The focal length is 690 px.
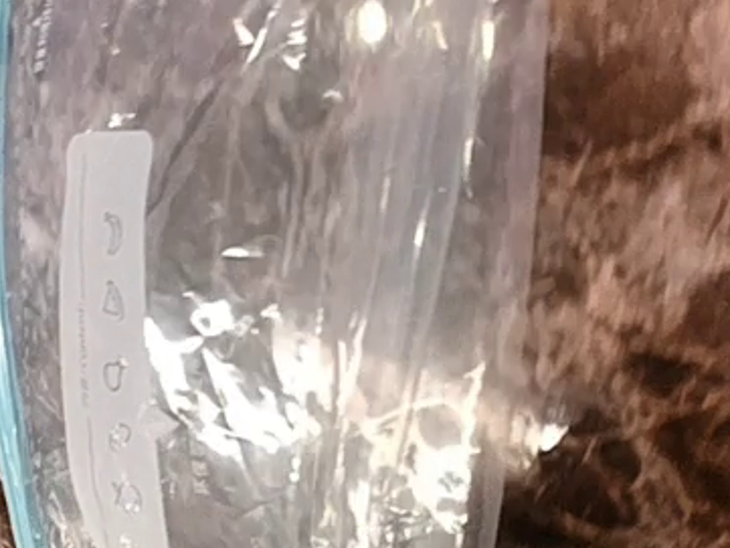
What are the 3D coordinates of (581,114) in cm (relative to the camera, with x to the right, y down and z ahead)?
(2.5, -1.9, 7.8)

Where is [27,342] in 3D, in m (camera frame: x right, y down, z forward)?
(-0.076, 0.015, 0.143)

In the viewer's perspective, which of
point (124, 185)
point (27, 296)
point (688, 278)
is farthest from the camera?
point (27, 296)

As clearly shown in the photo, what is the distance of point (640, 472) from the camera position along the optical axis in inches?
3.14

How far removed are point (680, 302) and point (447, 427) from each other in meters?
0.036

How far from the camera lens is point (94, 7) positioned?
11.6cm

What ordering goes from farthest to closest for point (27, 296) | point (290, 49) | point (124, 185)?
point (27, 296) → point (124, 185) → point (290, 49)

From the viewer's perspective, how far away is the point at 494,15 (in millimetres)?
81

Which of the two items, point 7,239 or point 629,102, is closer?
point 629,102

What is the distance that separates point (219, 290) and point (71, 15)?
2.50 inches

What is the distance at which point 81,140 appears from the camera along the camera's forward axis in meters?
0.123

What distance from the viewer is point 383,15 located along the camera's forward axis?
0.290 feet

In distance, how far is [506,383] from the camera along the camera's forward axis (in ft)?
0.288

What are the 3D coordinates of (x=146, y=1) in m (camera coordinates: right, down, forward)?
(-0.037, -0.048, 0.109)

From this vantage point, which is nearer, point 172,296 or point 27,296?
point 172,296

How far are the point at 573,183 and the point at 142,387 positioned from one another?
86 mm

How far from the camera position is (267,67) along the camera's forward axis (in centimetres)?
9.9

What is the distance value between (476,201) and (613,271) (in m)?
0.019

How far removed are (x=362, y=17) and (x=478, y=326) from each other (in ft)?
0.145

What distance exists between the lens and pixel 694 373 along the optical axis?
7.5cm

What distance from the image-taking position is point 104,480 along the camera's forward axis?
0.136 meters

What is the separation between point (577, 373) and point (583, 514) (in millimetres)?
19
